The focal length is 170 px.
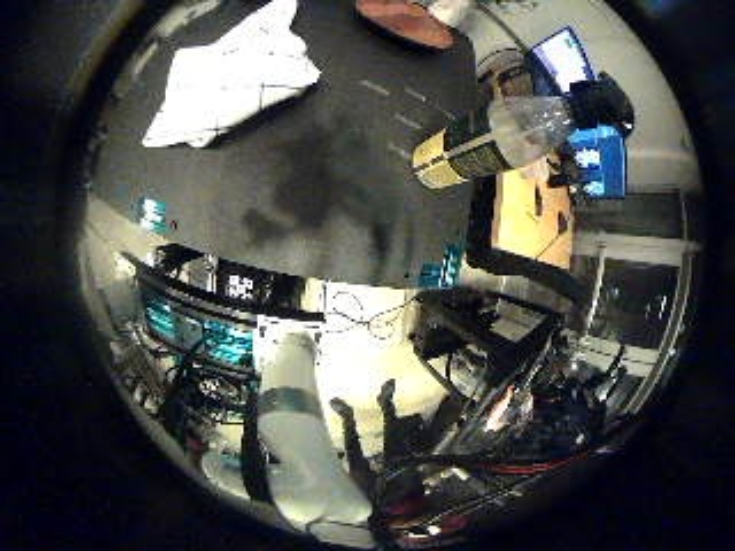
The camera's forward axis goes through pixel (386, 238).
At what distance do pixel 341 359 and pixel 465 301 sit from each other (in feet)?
3.548

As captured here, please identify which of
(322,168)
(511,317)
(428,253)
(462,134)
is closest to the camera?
(462,134)

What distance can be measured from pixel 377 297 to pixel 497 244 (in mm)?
982

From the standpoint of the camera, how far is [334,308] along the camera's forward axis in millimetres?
1068

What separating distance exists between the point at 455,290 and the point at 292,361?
1.554 meters

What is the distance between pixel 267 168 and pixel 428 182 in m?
0.231

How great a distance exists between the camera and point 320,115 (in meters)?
0.205

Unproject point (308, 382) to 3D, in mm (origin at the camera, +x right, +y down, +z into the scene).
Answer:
(-129, 229, 194)

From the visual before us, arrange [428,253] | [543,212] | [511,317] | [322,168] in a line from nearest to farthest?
[322,168] → [428,253] → [543,212] → [511,317]

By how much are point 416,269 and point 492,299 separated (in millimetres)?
1552

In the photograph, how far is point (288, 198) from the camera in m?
0.198

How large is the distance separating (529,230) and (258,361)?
2.708ft

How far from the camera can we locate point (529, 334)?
0.626 meters

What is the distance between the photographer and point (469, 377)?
1.116 meters

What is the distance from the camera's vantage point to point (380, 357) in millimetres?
1245

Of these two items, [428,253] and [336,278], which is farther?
[428,253]

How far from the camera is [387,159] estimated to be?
252 millimetres

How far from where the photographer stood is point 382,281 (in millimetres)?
258

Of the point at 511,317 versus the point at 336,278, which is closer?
the point at 336,278

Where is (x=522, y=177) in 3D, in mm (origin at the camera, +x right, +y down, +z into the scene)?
(424, -183, 459)

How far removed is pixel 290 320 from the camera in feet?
0.872

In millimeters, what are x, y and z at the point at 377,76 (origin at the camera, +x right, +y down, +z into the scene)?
(-26, -279, 235)

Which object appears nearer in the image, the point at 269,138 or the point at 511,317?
the point at 269,138
